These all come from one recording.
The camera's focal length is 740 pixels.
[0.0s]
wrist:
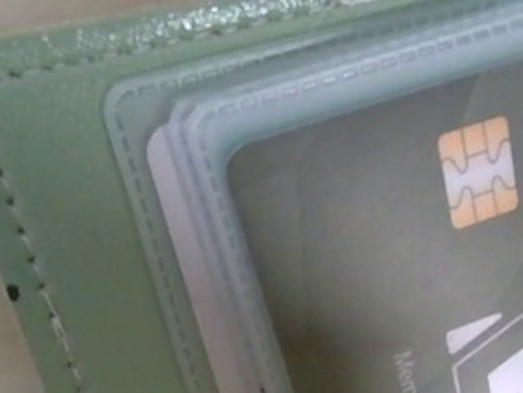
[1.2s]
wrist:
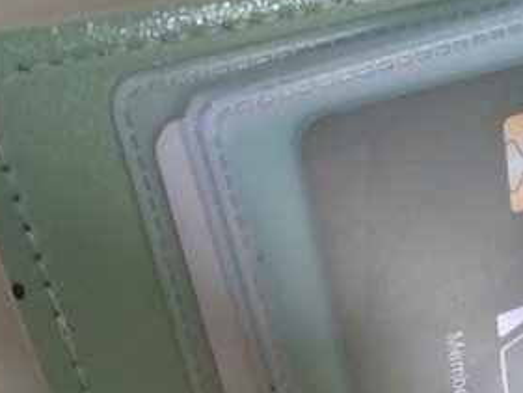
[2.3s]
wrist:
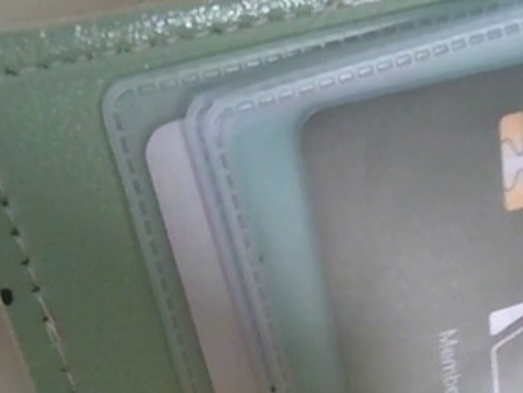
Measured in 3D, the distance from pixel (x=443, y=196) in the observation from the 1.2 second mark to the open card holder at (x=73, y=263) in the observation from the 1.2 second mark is four centimetres.
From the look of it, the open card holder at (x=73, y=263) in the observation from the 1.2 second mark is seven centimetres from the camera.
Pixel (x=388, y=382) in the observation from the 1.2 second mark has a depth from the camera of eight centimetres.
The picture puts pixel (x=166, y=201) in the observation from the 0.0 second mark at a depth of seven centimetres.
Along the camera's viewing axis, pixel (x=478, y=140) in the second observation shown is eight centimetres out.
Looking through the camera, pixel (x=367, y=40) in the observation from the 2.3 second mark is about eight centimetres away.
